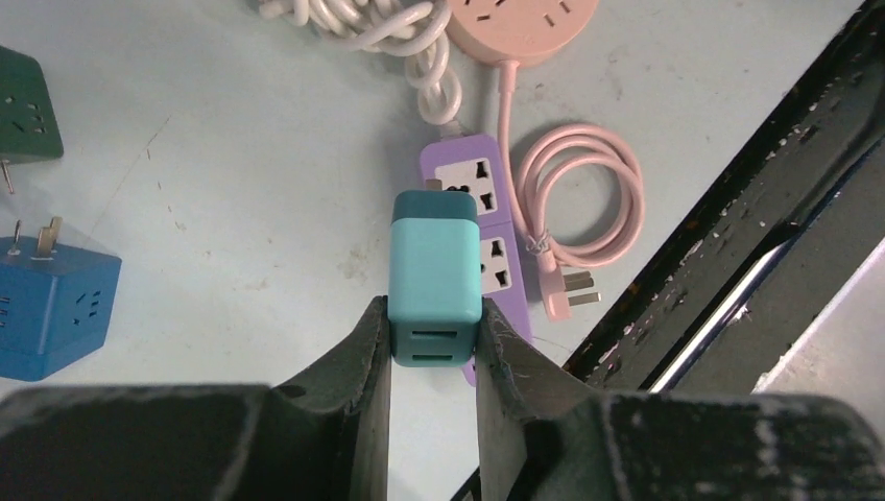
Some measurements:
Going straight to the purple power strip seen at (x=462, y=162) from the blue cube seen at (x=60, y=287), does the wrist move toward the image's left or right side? right
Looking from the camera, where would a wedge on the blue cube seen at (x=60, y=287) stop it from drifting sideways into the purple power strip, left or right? right
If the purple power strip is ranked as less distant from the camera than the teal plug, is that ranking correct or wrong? wrong
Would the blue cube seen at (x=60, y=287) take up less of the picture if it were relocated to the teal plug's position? no
